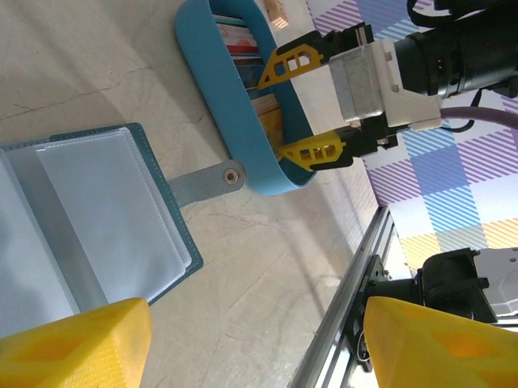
The gap from the gripper tips to the blue tray at (270, 177) is around 18.4cm.
